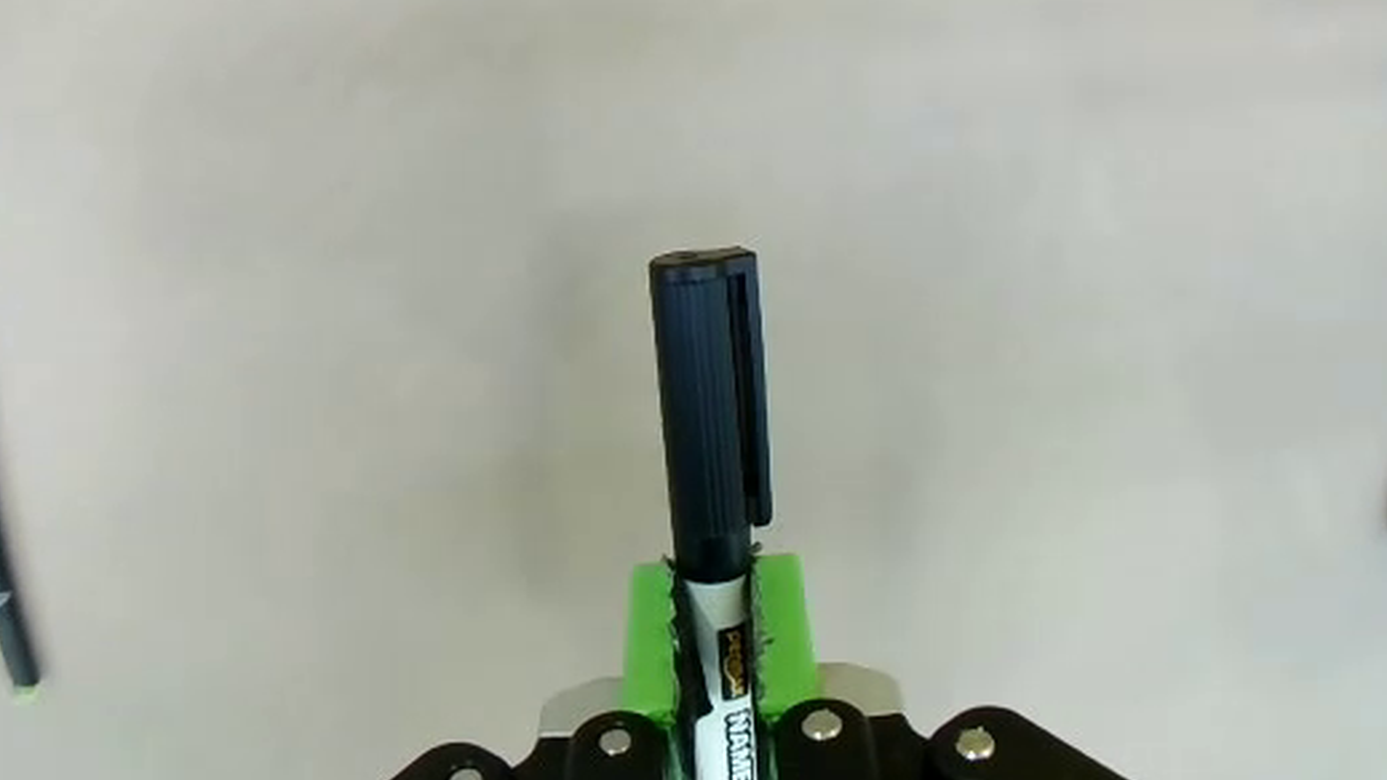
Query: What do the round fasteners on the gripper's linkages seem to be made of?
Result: Shiny silver metal
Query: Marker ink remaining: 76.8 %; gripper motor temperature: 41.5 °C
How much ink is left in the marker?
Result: The marker has 76.8 % of its ink remaining.
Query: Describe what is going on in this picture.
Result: A gripper with green fingertips and black linkages is holding a marker with a white body and a dark cap, pointing up the image. Behind it is a plain, pale grey surface. Part of another dark, slender object shows at the left edge.
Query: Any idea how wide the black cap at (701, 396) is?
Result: I'd estimate 0.6 in.
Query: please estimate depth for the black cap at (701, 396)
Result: Approximately 5.2 in.
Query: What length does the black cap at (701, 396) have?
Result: I make the black cap at (701, 396) about 1.9 in.
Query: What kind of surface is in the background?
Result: A plain, light grey surface
